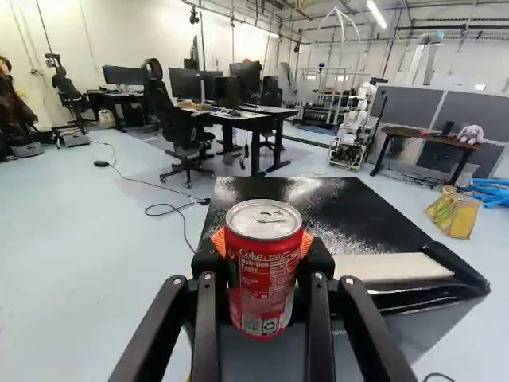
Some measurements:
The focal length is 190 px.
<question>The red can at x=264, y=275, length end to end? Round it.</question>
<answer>Probably 11 cm.</answer>
